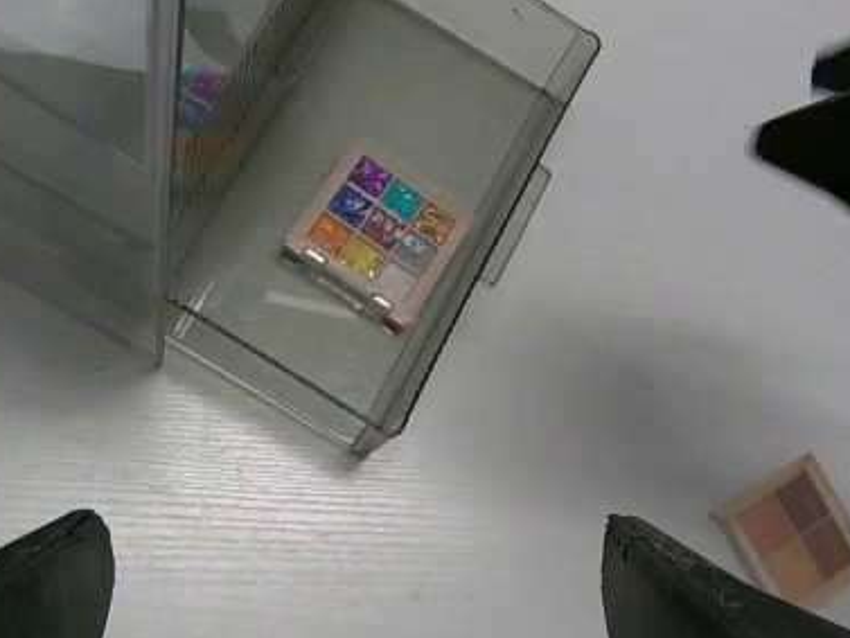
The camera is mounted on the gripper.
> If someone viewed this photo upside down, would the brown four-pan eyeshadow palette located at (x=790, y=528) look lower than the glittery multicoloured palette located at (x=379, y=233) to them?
no
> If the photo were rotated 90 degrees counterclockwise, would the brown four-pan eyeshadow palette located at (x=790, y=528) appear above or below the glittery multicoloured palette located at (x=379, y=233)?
above
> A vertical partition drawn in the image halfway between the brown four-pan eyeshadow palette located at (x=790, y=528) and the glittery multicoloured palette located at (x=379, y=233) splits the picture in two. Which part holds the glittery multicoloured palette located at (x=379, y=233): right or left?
left
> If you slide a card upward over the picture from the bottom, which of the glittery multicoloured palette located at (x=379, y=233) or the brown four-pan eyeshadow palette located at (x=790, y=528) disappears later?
the glittery multicoloured palette
